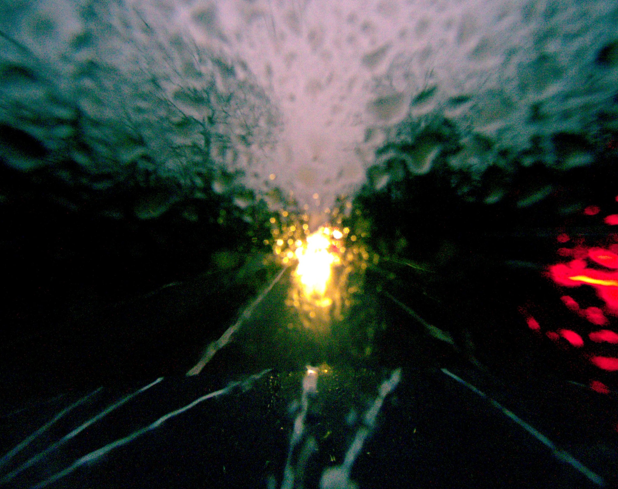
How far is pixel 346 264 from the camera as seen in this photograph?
15.6 metres

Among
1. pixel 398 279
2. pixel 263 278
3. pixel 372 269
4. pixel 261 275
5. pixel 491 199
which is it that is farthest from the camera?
pixel 491 199

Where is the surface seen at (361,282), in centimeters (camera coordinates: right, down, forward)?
(196, 140, 948)

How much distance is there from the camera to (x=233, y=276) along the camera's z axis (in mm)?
12049

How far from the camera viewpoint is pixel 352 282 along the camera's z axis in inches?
364

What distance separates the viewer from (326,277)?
10.6 meters

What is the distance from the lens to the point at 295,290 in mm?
8083

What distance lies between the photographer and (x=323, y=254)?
81.4 feet

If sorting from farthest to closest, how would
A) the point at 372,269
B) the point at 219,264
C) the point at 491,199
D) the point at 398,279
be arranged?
the point at 219,264 > the point at 491,199 > the point at 372,269 > the point at 398,279

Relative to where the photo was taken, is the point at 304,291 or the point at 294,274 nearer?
the point at 304,291

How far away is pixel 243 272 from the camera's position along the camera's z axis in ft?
45.2

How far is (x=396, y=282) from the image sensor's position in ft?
30.3

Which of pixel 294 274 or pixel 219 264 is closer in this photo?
pixel 294 274

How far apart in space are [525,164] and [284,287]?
1972 centimetres

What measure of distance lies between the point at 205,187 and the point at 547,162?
3449 centimetres

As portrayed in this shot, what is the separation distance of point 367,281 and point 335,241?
138ft

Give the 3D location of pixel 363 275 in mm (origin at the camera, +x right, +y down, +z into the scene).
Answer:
(2362, 1322, 10942)

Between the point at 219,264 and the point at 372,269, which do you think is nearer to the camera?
the point at 372,269

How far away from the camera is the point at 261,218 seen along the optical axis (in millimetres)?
47944

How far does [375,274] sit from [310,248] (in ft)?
56.5

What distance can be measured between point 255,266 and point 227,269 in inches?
67.6

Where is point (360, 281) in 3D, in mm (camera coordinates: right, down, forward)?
(1907, 1369, 9494)

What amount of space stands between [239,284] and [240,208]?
41.2 m
